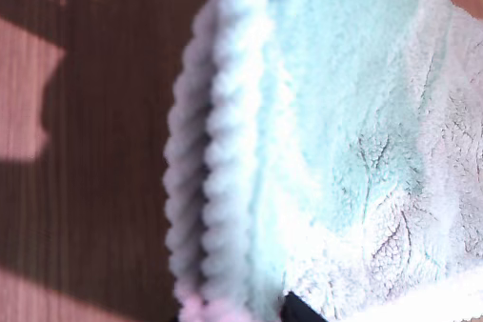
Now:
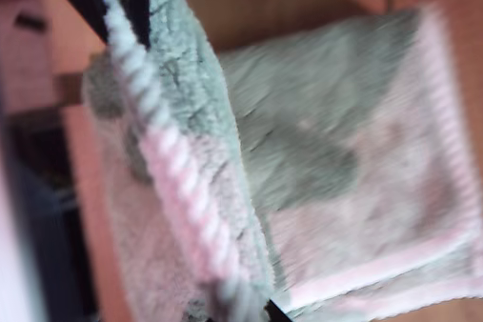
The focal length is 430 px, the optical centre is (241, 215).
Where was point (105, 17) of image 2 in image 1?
moved
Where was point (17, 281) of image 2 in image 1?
out of view
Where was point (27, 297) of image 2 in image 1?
out of view
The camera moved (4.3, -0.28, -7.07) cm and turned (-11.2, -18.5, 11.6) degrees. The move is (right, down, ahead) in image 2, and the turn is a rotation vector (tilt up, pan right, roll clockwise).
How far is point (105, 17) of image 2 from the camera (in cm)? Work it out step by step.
Match in image 1: it moved, so can't triangulate
Estimated depth ≈ 11.8 cm
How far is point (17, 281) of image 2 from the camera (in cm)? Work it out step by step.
Match in image 1: out of view, so can't triangulate
Estimated depth ≈ 20.2 cm
